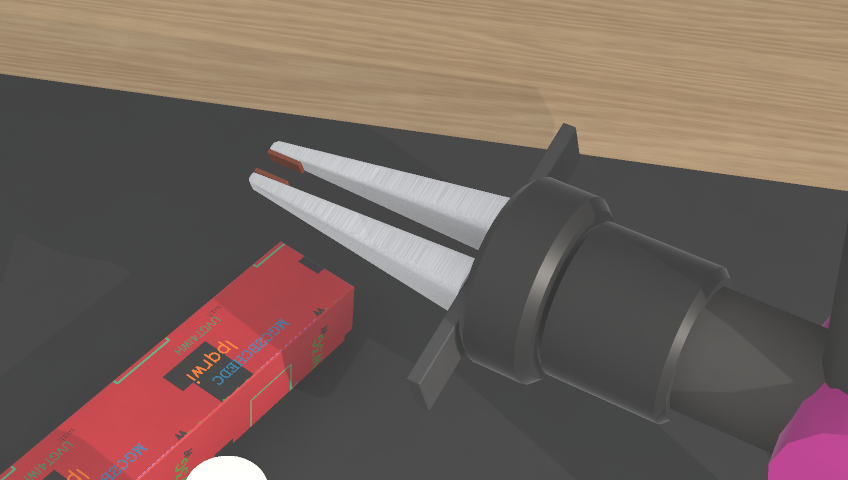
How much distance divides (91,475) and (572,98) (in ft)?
4.905

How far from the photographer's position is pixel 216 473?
572 mm

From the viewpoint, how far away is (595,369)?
1.862ft

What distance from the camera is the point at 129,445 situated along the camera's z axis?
71.5 cm

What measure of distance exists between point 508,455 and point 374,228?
0.654 ft

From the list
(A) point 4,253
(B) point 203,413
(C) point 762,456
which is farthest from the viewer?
(A) point 4,253

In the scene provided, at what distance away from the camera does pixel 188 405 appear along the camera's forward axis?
73.3 cm

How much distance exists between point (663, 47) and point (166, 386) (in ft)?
5.188

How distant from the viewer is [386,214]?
88.1cm

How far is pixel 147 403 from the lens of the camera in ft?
2.402

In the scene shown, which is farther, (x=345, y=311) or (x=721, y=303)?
(x=345, y=311)

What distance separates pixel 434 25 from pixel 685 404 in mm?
1692

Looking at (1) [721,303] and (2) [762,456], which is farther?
(2) [762,456]

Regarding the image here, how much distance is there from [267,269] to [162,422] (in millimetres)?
106

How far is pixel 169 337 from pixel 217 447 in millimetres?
57

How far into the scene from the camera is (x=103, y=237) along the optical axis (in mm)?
854

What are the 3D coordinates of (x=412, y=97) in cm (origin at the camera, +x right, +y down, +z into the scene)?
(-1.5, -18.9, 210.6)

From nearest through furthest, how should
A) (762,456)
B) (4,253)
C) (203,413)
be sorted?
(203,413) < (762,456) < (4,253)

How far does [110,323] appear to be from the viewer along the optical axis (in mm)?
812

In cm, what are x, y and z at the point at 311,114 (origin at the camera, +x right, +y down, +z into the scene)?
(-14.6, -16.3, 206.8)

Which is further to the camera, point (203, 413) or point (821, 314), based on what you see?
point (821, 314)

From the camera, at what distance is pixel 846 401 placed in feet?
1.718

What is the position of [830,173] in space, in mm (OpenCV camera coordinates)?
(527, -86, 2059)
